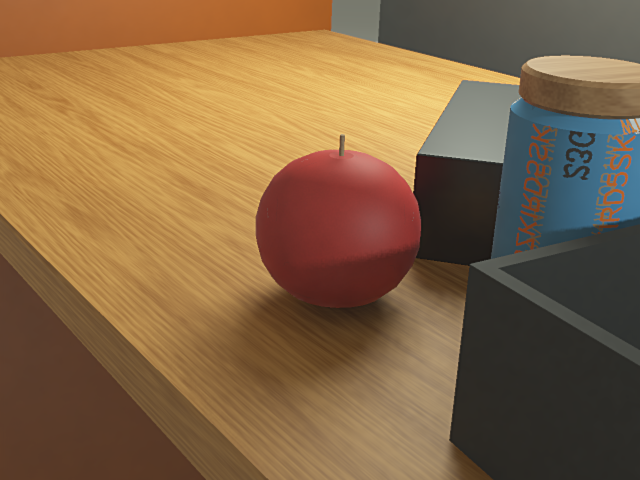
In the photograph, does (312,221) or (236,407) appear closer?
(236,407)

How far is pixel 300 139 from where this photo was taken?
2.246 ft

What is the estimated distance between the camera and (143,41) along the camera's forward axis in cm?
104.6

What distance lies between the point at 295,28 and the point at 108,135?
0.56m

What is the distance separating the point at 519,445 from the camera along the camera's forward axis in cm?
28.1

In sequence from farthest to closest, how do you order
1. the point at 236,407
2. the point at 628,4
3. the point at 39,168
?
the point at 628,4, the point at 39,168, the point at 236,407

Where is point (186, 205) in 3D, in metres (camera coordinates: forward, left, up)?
(0.537, 0.087, 0.023)

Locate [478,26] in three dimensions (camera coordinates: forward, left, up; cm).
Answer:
(113.2, -21.8, 29.4)

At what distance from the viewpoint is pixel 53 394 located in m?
1.14

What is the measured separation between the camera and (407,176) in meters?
0.61

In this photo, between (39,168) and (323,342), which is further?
(39,168)

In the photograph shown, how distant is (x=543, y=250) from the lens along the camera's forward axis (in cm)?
30.1

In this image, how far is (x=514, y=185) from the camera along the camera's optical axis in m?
0.37

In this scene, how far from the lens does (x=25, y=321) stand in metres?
1.08

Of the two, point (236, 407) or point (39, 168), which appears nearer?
point (236, 407)

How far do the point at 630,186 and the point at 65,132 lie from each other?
1.580ft

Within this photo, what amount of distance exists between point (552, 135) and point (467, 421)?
125 millimetres

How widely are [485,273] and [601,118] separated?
102 mm

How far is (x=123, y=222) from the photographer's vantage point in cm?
50.7

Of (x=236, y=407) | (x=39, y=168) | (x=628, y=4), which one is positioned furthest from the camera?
(x=628, y=4)

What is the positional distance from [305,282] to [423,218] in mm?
107

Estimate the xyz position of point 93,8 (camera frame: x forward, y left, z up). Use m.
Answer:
(0.993, 0.273, 0.279)

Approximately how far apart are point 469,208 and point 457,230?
0.049ft
